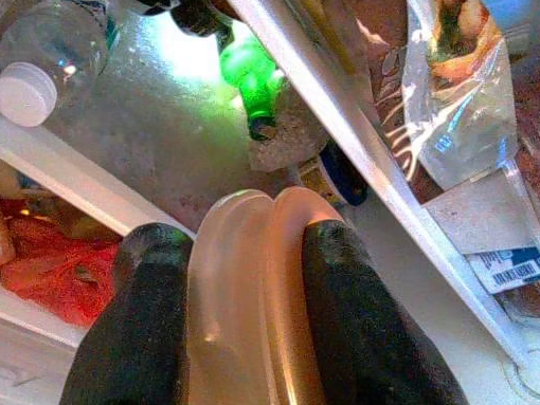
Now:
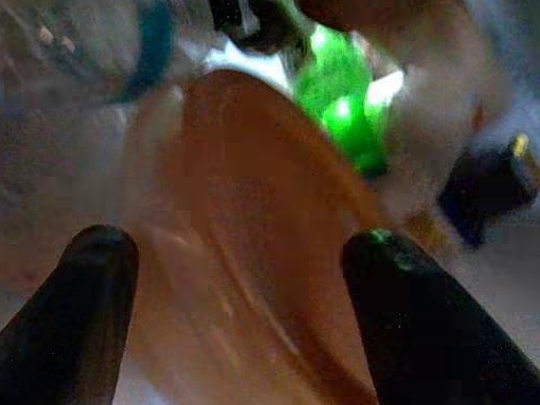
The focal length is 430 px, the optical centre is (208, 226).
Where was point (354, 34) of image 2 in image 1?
hidden
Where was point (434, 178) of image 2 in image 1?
[312, 136]
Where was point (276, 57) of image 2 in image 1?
[209, 35]
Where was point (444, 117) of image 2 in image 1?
hidden
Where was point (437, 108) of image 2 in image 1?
hidden
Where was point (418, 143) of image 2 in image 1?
[301, 108]
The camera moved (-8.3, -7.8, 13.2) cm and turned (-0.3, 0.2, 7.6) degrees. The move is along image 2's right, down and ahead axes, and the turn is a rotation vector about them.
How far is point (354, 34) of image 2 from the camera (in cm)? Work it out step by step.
Same point in image 1: hidden, so can't triangulate
Depth ≈ 28.5 cm
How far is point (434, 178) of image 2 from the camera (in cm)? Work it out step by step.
Same point in image 1: (312, 136)
Lens distortion: small
With the camera's turn undone = (312, 136) rotated by (0.3, -0.2, -7.6) degrees = (298, 121)
Disparity in x = 298 − 434 = -136 px
Pixels from centre = 298 − 208 = 90 px
Depth = (focal length × move right − pixels from centre × move ahead) ÷ disparity = (430 × (-8.3) − 90 × 13.2) ÷ (-136) = (-3569 − 1188) ÷ (-136) = -4757 ÷ (-136) = 35.0 cm
